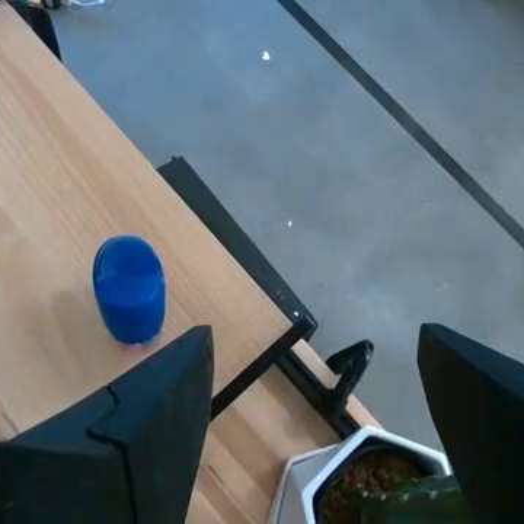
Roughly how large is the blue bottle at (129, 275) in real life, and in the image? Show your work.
Actual span ≈ 6.5 cm
Edges: (129, 236), (129, 344)
Span in the image = 344 - 236 = 108 px
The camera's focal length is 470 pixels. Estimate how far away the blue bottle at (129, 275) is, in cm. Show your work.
Depth = focal length × actual span / span in the image = 470 × 6.5 / 108 = 28.3 cm
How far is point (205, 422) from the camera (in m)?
0.095
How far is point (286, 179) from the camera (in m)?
1.627
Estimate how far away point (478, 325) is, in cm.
162.8
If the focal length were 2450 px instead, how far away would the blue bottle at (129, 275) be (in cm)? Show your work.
Depth = focal length × actual span / span in the image = 2450 × 6.5 / 108 = 147.5 cm
